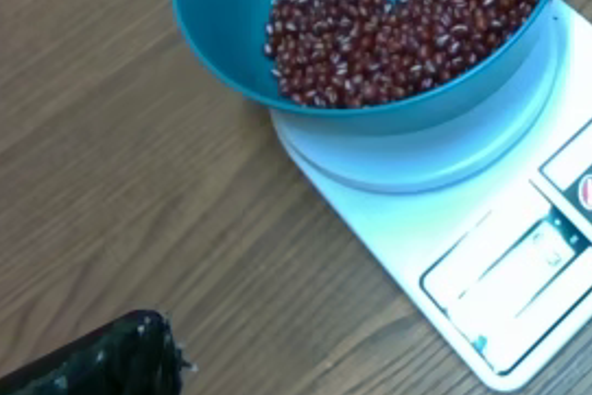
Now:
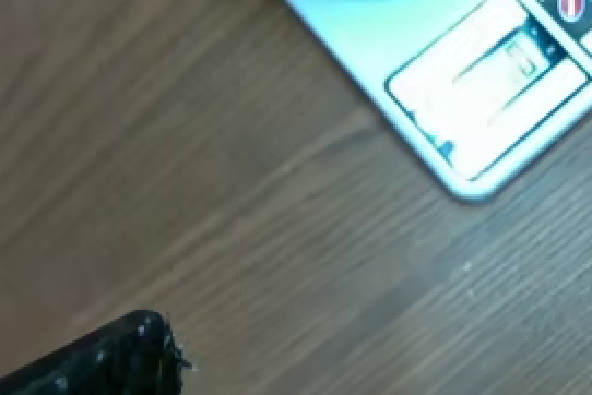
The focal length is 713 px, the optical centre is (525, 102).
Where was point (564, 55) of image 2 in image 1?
[587, 243]
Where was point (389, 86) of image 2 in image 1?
[424, 282]
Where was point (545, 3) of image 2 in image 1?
[566, 192]
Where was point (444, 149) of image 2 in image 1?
[477, 344]
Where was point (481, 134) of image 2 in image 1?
[512, 326]
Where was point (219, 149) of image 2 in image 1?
[266, 343]
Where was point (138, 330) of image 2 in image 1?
on the gripper
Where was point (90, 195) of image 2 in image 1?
hidden
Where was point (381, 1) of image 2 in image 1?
[413, 198]
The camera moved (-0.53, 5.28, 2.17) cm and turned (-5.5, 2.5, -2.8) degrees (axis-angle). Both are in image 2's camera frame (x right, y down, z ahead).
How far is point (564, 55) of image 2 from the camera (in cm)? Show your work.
Match in image 1: (587, 243)
Lens distortion: small
Corrected for the turn = (587, 243) rotated by (5.5, -2.5, 2.8) degrees = (550, 175)
Disparity in y = 175 − 55 = 120 px
Pixels from centre = 175 − 102 = 73 px
Depth = (focal length × move down − pixels from centre × move ahead) ÷ disparity = (713 × 5.28 − 73 × 2.17) ÷ 120 = (3764.64 − 158.41) ÷ 120 = 3606.23 ÷ 120 = 30.1 cm
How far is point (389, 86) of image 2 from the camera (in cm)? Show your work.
Match in image 1: (424, 282)
Lens distortion: small
Corrected for the turn = (424, 282) rotated by (5.5, -2.5, 2.8) degrees = (387, 206)
Disparity in y = 206 − 86 = 120 px
Pixels from centre = 206 − 102 = 104 px
Depth = (focal length × move down − pixels from centre × move ahead) ÷ disparity = (713 × 5.28 − 104 × 2.17) ÷ 120 = (3764.64 − 225.68) ÷ 120 = 3538.96 ÷ 120 = 29.5 cm
